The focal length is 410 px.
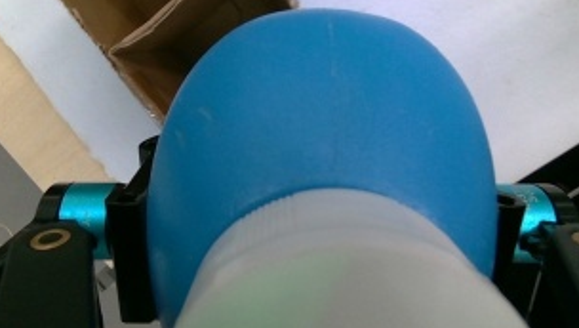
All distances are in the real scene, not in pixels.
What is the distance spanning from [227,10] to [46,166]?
25.5cm

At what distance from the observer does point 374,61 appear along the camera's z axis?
0.090 metres

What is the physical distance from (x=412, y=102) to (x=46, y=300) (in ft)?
0.254

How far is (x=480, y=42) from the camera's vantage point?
1.250 ft

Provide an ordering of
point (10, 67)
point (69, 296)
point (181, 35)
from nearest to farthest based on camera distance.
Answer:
1. point (69, 296)
2. point (181, 35)
3. point (10, 67)

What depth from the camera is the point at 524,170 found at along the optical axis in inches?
16.31

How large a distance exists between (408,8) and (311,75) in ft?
1.064

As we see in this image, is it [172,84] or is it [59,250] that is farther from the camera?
[172,84]

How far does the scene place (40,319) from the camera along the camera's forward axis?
6.1cm

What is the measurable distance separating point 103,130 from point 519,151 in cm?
40.9

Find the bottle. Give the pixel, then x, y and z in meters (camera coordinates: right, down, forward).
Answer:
(322, 142), at (0.006, -0.004, 0.081)

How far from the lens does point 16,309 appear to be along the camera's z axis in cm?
6.2

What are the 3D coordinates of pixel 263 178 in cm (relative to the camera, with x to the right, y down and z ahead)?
(-0.5, 0.3, 8.0)

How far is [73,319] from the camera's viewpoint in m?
0.061

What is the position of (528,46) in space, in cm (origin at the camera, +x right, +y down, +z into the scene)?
(21.4, -10.6, 38.4)

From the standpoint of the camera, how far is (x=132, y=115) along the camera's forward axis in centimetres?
40.7

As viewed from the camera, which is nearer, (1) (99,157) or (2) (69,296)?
(2) (69,296)

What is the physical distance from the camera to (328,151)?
8.1cm
